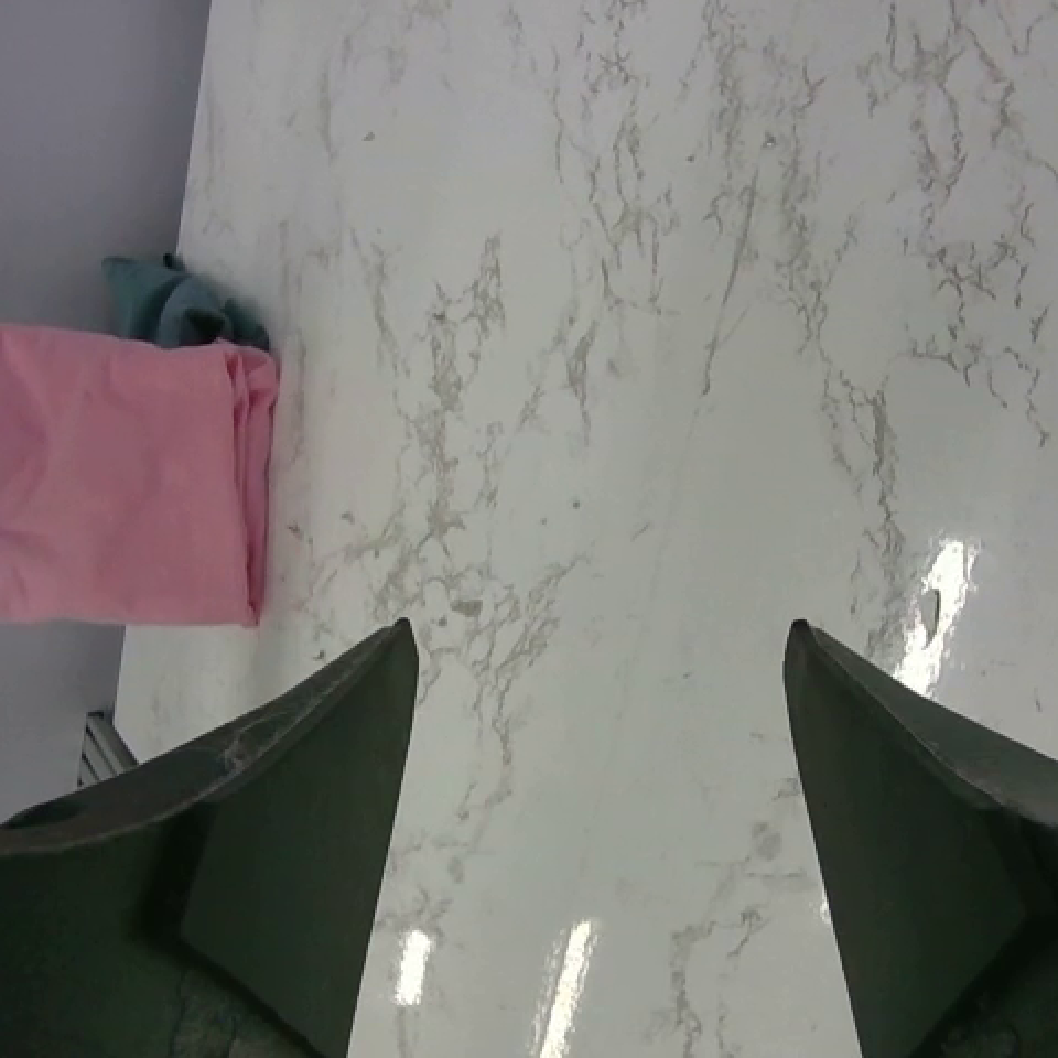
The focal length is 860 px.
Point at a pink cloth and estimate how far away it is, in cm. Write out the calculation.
Location: (111, 452)
Endpoints: (87, 619), (92, 335)
Size in pixels = √((92 - 87)² + (619 - 335)²) = 284 px
Actual size ≈ 18.5 cm
Depth = focal length × actual size / size in pixels = 860 × 18.5 / 284 = 56.0 cm
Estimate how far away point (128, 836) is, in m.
0.065
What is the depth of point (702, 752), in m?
0.334
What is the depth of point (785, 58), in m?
0.316
